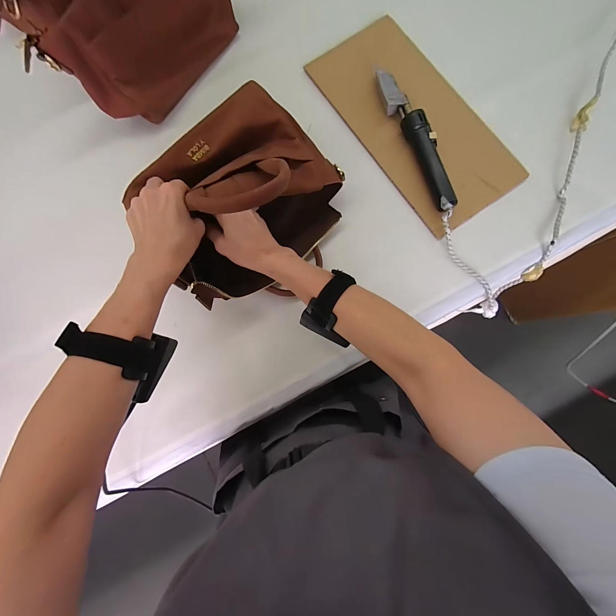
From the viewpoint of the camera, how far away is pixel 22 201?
0.543m

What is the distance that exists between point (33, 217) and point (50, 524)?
600 millimetres

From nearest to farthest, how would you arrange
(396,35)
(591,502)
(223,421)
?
1. (591,502)
2. (223,421)
3. (396,35)

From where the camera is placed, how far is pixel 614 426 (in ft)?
3.317

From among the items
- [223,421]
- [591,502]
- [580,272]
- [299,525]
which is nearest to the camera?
[591,502]

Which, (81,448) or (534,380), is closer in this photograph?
(81,448)

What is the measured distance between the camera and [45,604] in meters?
0.154

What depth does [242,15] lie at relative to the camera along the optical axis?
518mm

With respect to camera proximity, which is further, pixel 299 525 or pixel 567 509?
pixel 299 525

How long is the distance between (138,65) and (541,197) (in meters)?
0.678

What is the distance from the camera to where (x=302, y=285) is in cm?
30.4

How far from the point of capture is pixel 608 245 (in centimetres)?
78.4

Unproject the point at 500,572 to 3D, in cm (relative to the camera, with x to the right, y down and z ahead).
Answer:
(8.5, 11.7, 12.5)

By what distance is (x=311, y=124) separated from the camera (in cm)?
49.1

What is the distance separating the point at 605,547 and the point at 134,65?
701 millimetres

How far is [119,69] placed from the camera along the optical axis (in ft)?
1.418

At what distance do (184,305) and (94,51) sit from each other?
15.37 inches

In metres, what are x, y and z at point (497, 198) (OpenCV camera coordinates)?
(0.306, -0.178, 0.453)

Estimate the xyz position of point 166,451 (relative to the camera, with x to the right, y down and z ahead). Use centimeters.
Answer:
(-21.2, 21.5, 42.1)

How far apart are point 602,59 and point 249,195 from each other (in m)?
0.682

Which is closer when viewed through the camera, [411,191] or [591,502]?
[591,502]

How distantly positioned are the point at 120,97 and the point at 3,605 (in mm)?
602

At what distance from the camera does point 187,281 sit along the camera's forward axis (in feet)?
1.151
